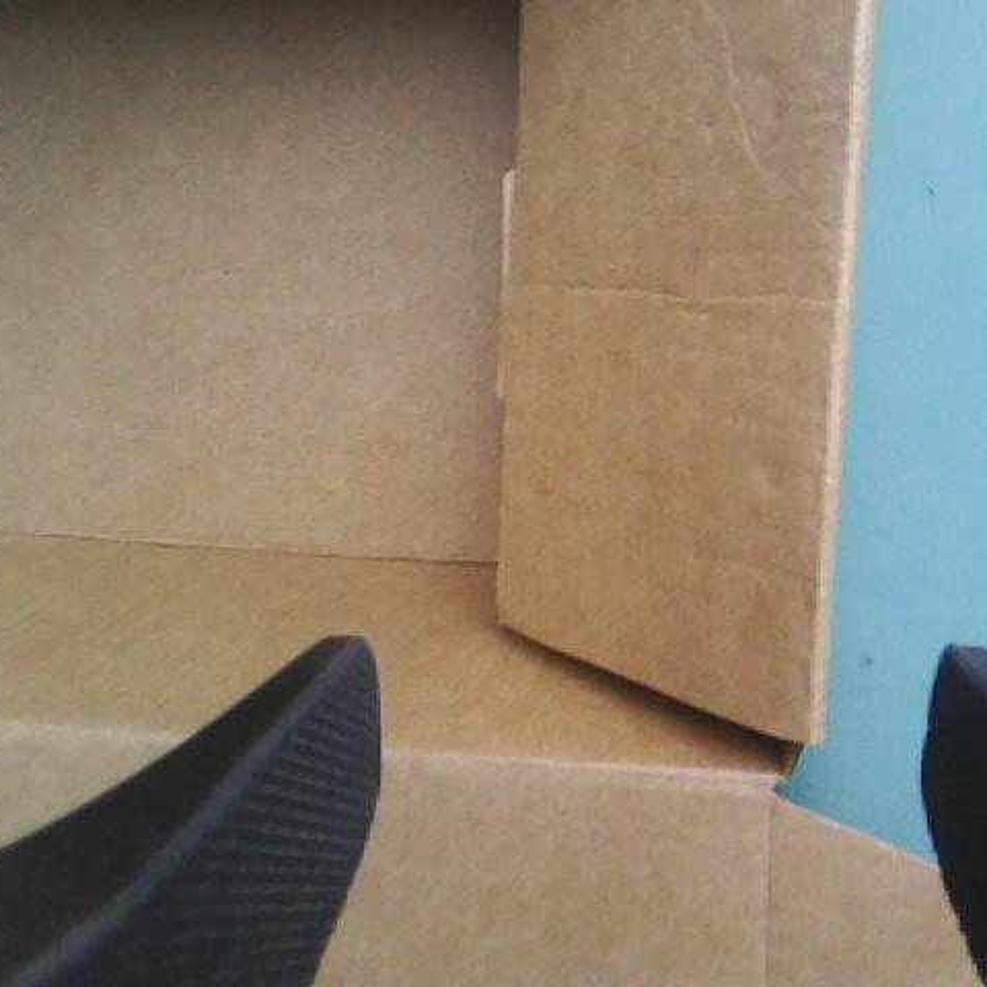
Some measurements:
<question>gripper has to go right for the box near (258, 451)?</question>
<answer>No.</answer>
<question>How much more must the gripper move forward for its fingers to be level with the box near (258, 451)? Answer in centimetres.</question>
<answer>21.8 cm along the approach axis.</answer>
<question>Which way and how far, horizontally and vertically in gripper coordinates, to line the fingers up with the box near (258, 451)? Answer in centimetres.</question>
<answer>Move the gripper 13.2 cm left and 5.0 cm down.</answer>
